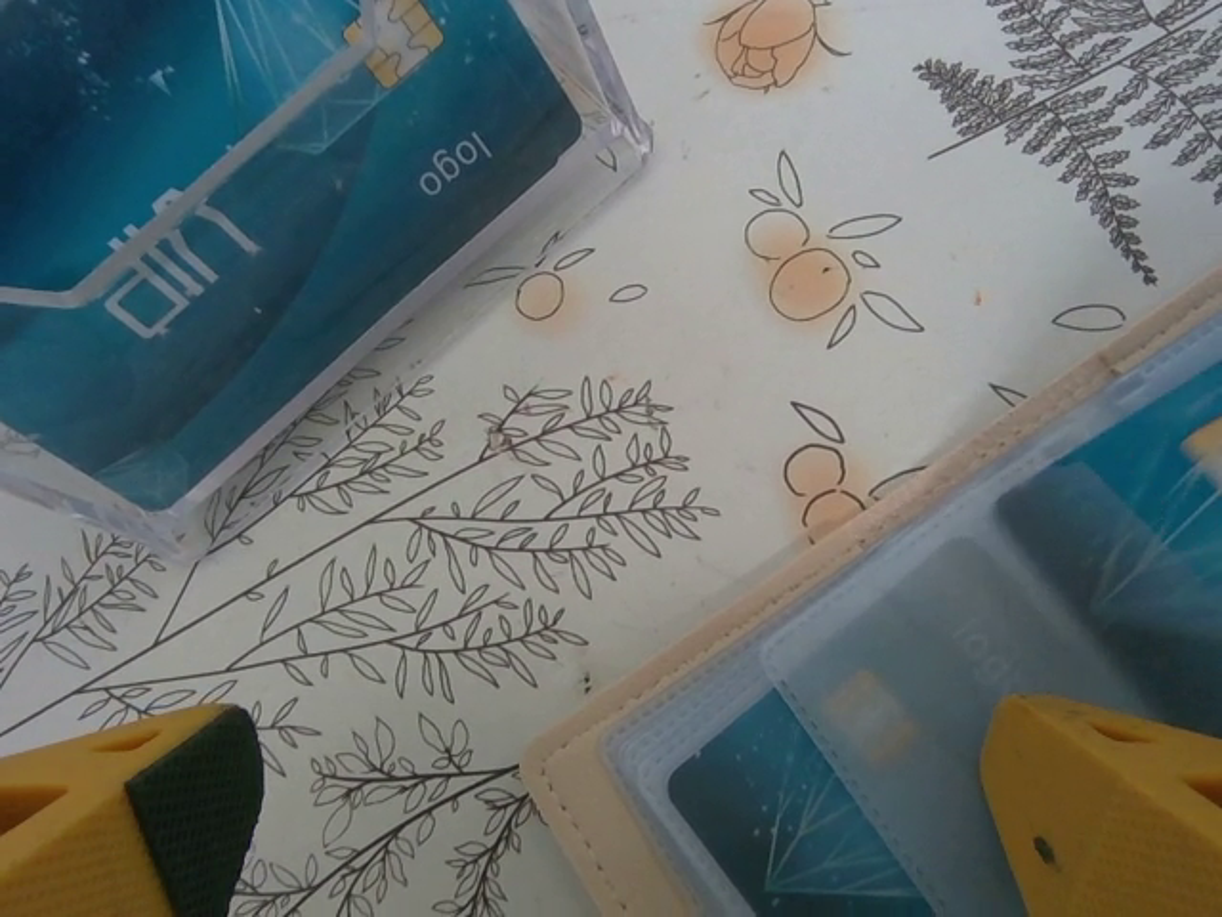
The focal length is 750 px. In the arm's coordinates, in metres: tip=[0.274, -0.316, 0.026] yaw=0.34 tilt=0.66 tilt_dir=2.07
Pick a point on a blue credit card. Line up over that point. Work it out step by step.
Blue credit card: pixel (142, 386)
Going straight down, the gripper lands at: (631, 722)
Error right in the image: about -0.067 m
Error up in the image: about 0.048 m
Image right, in the arm's axes = (cos(yaw), sin(yaw)) = (cos(0.34), sin(0.34)) = (0.943, 0.333)
Image up, in the arm's axes = (-sin(yaw), cos(yaw)) = (-0.333, 0.943)
Move = error right * image right + error up * image up = -0.067 * (0.943, 0.333) + 0.048 * (-0.333, 0.943) = (-0.079, 0.023) m
Target = tip + move = (0.274, -0.316) + (-0.079, 0.023) = (0.195, -0.293) m
Distance to move = sqrt((-0.079)^2 + 0.023^2) = 0.082 m
Lined up before the move (within 0.02 m)? 0.082 >= 0.02, so no
